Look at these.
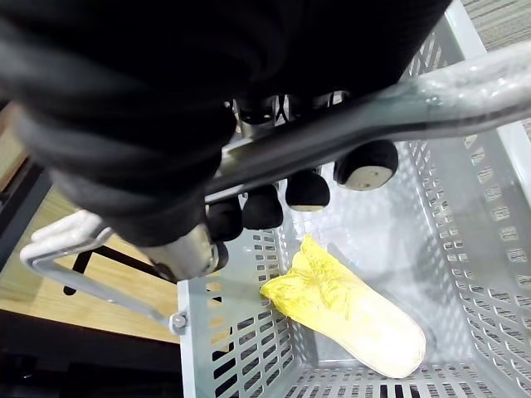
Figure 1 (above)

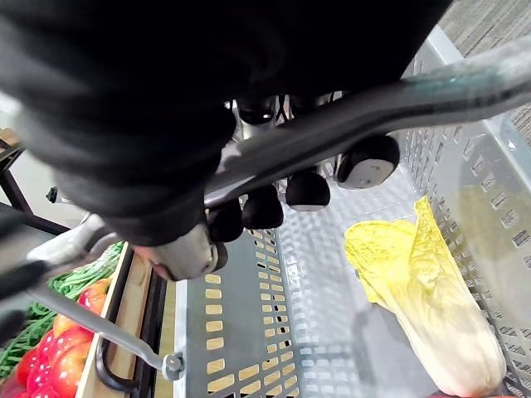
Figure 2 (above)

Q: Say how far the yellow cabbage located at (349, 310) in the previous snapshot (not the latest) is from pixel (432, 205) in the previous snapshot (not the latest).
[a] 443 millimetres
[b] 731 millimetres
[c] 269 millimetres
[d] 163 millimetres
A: [d]
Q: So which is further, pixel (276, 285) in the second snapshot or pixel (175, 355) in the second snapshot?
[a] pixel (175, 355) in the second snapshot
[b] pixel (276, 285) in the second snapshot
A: [b]
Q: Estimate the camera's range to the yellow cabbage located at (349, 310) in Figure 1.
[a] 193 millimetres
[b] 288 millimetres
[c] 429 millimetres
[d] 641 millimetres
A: [b]
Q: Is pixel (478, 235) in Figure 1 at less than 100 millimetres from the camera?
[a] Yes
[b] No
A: [b]
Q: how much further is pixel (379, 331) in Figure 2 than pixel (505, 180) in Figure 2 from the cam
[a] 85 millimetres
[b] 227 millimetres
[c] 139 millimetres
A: [c]
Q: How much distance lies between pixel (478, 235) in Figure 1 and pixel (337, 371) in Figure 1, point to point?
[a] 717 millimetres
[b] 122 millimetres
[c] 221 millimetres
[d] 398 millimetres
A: [c]
